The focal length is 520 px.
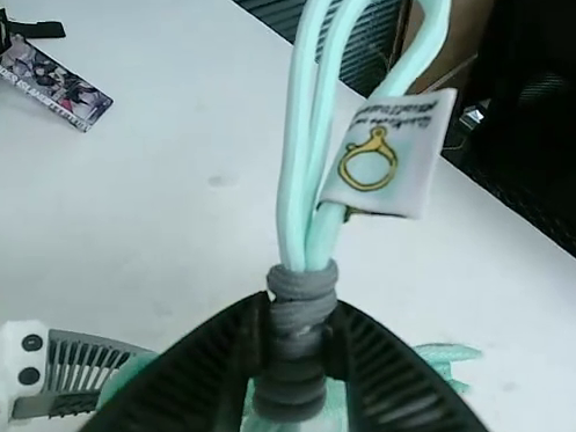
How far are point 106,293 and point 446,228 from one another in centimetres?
29.3

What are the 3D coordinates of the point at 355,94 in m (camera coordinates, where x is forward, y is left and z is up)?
(0.568, -0.073, 0.132)

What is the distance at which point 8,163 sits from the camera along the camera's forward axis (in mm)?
450

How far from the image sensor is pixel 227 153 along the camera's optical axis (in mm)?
493

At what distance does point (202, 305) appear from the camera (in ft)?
1.29

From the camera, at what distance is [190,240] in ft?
1.40

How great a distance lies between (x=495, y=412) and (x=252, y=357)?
1.037ft

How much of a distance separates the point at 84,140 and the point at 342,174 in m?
0.40

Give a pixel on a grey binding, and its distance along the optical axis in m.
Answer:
(299, 295), 0.126 m

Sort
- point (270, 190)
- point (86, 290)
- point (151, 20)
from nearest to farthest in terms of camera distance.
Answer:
point (86, 290) → point (270, 190) → point (151, 20)

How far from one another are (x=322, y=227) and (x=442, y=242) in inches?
14.01

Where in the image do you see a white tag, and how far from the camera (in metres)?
(385, 156), 0.124 metres

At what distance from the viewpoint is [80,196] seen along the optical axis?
1.441 ft

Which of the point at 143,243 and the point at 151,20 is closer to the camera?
the point at 143,243

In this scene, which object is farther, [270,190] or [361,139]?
[270,190]

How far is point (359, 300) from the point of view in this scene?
413mm

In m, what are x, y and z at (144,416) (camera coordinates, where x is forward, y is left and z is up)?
(0.091, 0.025, -0.035)

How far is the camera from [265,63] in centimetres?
58.4

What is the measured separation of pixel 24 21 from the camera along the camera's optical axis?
56.8 cm
